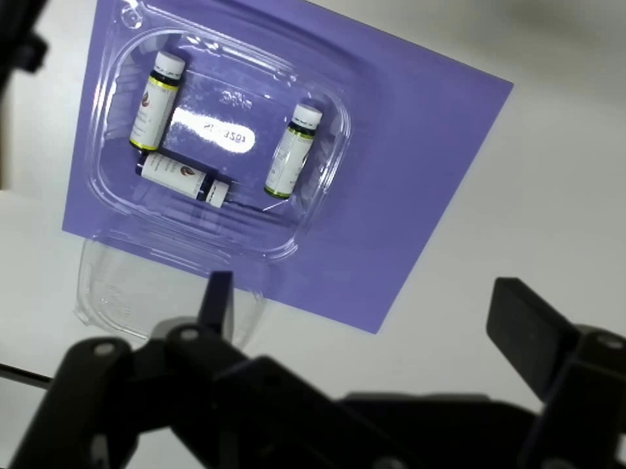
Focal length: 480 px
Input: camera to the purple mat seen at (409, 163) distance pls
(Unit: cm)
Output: Somewhere near 42.2 cm.
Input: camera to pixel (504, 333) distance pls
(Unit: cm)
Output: Its depth is about 15.5 cm.
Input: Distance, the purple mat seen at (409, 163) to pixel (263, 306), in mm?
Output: Around 198 mm.
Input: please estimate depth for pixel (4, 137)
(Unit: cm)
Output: Maybe 40.2 cm.
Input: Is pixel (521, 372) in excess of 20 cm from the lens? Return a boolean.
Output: False
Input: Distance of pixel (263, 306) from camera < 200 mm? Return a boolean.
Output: False
